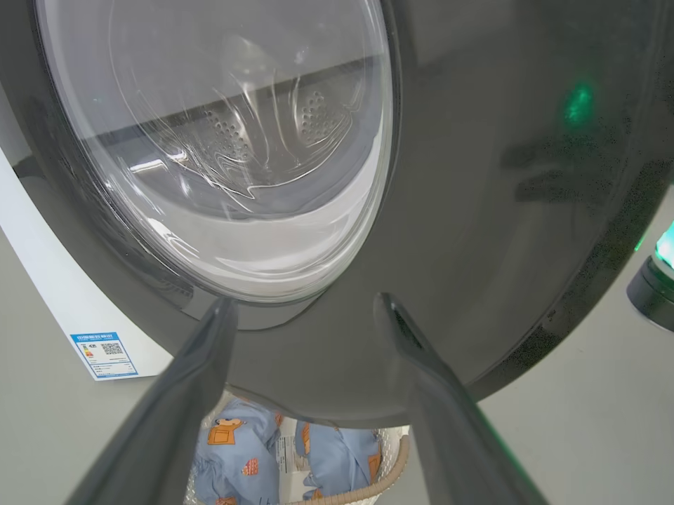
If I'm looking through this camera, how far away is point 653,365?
64.4 centimetres
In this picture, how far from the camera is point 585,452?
50.9 centimetres
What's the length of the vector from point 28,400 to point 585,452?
85.0 centimetres
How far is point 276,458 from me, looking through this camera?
47.3 centimetres
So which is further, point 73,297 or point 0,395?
point 0,395
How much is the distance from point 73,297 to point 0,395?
28.0 centimetres
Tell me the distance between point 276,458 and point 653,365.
69.1 centimetres
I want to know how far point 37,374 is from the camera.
54.1 centimetres
